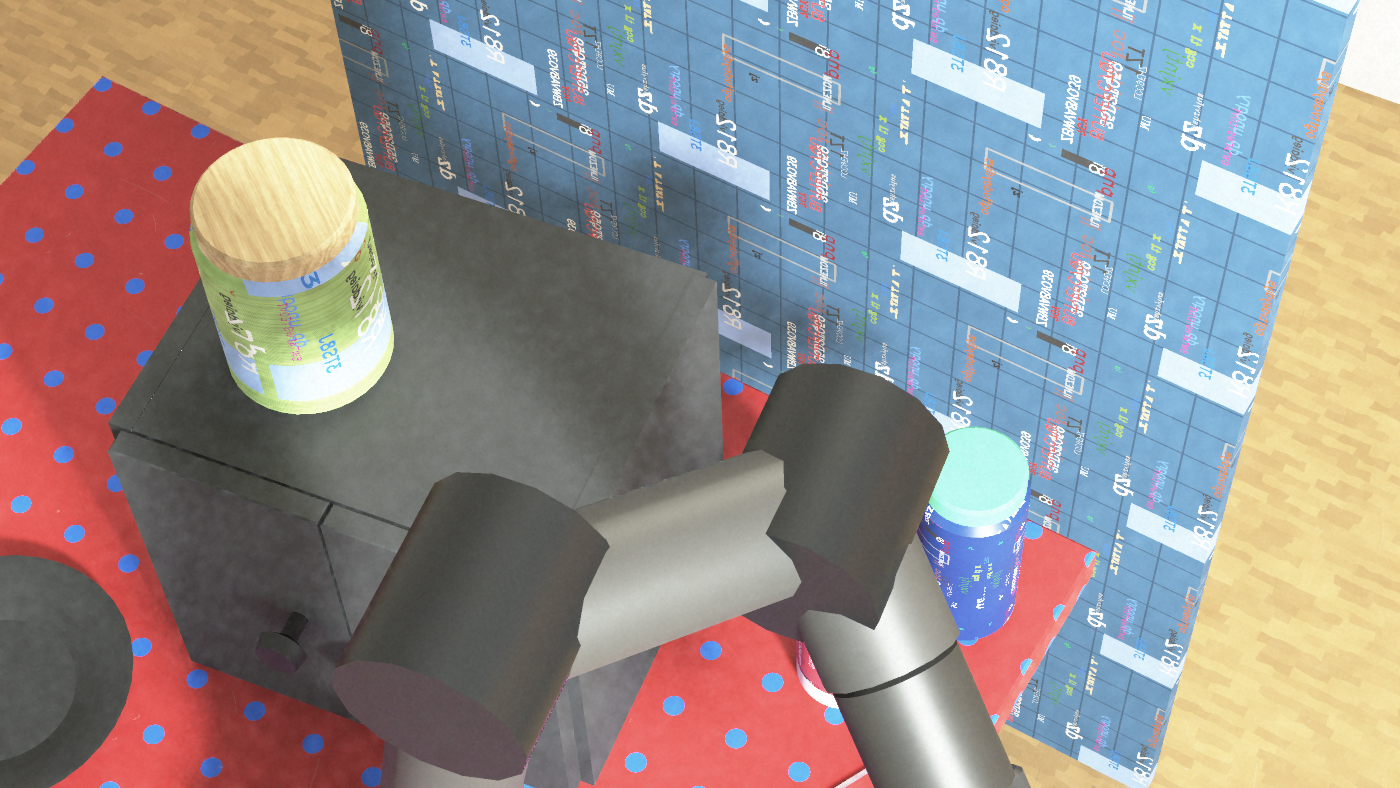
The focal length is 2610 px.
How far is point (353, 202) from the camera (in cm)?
123.9
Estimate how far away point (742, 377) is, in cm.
209.6
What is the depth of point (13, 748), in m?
1.471
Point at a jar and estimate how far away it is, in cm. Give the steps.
Location: (291, 275)
Edge pixels: (252, 142), (335, 408)
Apparent size = sqrt((335 - 252)^2 + (408 - 142)^2) = 279 px
True size ≈ 14.2 cm
Distance = focal length * true size / apparent size = 2610 * 14.2 / 279 = 132.8 cm
